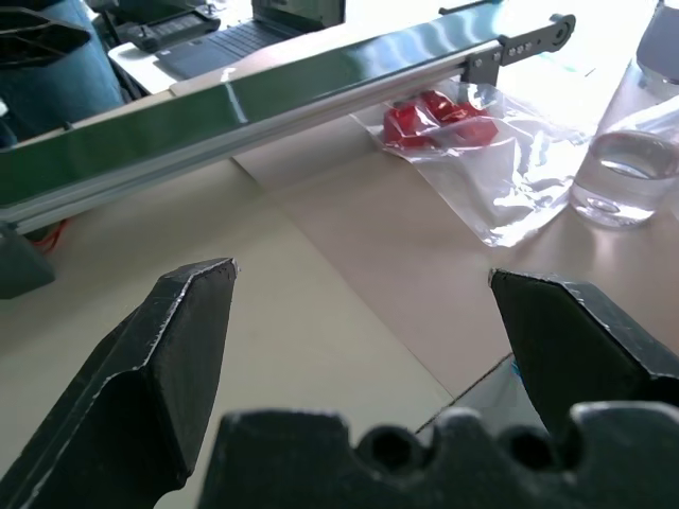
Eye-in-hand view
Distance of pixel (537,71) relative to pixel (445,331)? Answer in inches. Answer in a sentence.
Taking depth into account, pixel (445,331) and pixel (537,71) are 14.2 in apart.
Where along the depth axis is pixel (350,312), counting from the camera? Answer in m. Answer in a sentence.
Pixel (350,312) is at a depth of 0.280 m.
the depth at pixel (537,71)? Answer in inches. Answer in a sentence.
Seen from the camera, pixel (537,71) lies at a depth of 18.4 in.
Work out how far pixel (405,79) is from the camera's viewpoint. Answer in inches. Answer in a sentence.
Relative to the camera, pixel (405,79) sits at a depth of 14.9 in.
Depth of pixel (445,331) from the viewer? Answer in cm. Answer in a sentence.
The camera is separated from pixel (445,331) by 26.4 cm.
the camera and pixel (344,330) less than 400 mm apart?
yes
